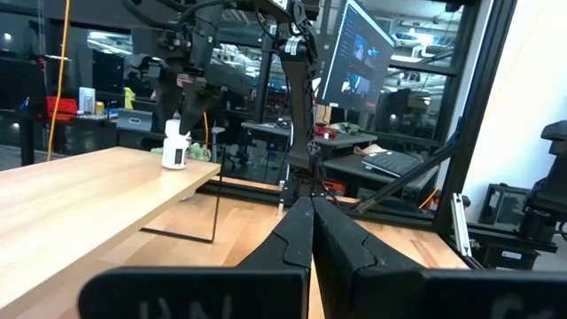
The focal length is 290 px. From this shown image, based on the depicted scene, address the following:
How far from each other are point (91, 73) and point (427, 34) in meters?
3.563

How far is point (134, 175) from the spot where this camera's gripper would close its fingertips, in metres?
0.338

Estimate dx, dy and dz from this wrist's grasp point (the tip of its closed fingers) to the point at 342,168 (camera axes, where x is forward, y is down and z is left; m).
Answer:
(0.885, 0.003, -0.185)

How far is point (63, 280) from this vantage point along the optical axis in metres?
0.187

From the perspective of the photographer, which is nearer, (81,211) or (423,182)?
(81,211)

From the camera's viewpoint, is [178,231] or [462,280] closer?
[462,280]

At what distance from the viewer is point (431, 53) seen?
3.086 m

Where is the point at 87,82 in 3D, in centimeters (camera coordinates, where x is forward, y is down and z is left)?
(291.7, -81.8, 204.2)

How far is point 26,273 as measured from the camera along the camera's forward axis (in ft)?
0.576

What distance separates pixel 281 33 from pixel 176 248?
1.448 ft

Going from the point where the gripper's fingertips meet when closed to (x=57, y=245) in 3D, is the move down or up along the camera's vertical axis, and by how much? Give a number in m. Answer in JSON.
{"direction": "down", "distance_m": 0.041}

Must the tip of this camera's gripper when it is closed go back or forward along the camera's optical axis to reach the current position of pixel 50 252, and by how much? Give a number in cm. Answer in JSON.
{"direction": "forward", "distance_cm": 8.8}

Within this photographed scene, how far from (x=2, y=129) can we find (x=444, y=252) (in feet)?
9.719

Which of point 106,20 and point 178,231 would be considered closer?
point 178,231

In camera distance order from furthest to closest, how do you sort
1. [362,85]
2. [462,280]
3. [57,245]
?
[362,85], [57,245], [462,280]

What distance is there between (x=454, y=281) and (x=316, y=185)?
2.262 ft

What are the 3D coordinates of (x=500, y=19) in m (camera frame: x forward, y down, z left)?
(0.638, -0.321, -0.484)

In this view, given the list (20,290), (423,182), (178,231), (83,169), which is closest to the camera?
(20,290)

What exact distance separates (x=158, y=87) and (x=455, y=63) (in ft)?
11.051

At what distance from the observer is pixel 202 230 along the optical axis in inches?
22.61

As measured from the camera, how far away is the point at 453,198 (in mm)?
688

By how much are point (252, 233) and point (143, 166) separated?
0.263 meters

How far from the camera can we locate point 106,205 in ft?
0.927

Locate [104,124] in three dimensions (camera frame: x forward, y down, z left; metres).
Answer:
(1.960, -0.261, 1.247)

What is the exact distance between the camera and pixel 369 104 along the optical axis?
1353mm

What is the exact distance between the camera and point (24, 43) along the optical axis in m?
2.835

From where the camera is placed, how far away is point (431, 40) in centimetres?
307.5
